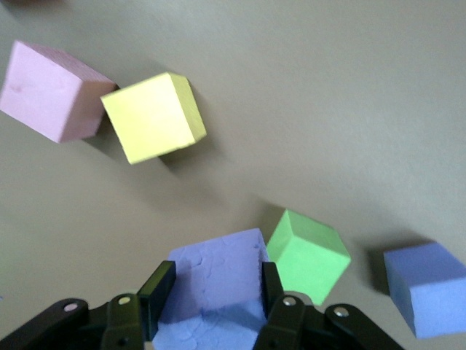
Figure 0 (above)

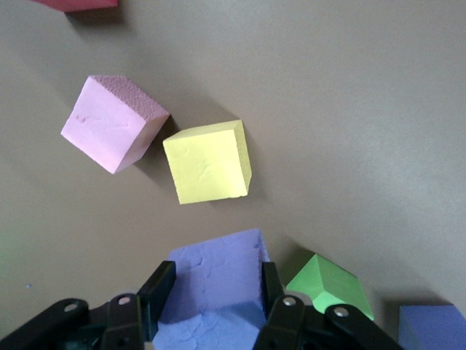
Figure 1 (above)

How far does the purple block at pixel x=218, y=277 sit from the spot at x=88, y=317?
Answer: ~65 millimeters
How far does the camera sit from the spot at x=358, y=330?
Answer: ~96 millimeters
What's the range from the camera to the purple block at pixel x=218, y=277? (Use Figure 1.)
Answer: ~151 millimeters
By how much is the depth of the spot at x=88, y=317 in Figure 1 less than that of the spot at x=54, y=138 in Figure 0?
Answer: 143 millimeters
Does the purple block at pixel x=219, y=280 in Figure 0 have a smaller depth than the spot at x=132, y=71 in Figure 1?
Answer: yes
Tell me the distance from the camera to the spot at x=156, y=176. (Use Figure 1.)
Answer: ~321 millimeters
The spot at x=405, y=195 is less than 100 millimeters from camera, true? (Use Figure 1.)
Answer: no
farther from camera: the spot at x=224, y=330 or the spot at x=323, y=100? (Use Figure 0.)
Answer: the spot at x=323, y=100
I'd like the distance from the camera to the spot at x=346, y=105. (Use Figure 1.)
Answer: ~267 millimeters
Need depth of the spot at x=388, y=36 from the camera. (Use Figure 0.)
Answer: ~255 millimeters
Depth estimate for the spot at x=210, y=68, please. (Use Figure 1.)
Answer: ~273 millimeters
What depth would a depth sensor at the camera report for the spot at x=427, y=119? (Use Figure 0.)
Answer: ~272 millimeters
